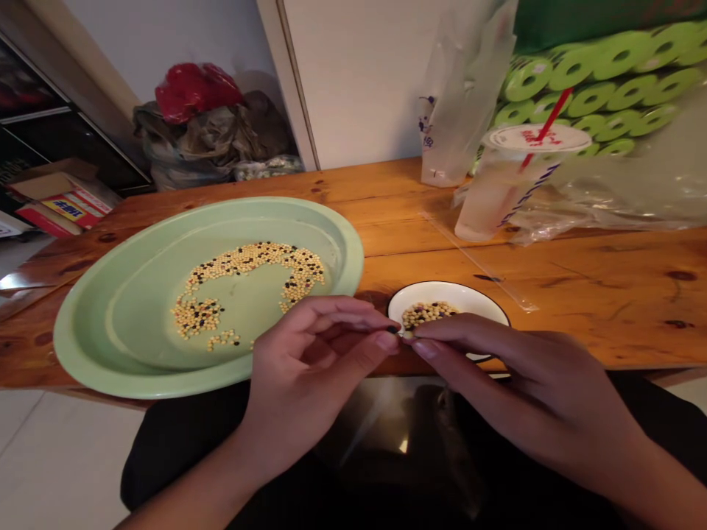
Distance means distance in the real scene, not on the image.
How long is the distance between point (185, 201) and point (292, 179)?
301mm

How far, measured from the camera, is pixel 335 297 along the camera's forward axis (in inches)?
5.52

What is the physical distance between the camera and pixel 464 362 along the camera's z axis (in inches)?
4.83

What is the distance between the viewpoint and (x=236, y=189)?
597 millimetres

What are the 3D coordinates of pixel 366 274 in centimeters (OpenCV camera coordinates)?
(1.8, 1.9, 35.9)

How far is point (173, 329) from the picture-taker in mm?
295

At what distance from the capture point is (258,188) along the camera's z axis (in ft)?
1.963

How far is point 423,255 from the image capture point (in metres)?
0.376

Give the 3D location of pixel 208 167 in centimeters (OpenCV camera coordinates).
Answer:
(-71.0, -63.4, 106.4)

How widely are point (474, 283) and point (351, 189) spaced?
38.2cm

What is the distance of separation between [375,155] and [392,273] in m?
0.493

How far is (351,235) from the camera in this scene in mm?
269

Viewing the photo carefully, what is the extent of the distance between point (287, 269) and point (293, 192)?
12.59 inches

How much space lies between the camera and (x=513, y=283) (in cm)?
33.4

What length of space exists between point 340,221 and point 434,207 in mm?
258

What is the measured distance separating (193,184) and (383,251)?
1.467m

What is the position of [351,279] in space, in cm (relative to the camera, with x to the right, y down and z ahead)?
(-0.3, 1.8, 22.4)

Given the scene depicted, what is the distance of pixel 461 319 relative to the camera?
126mm
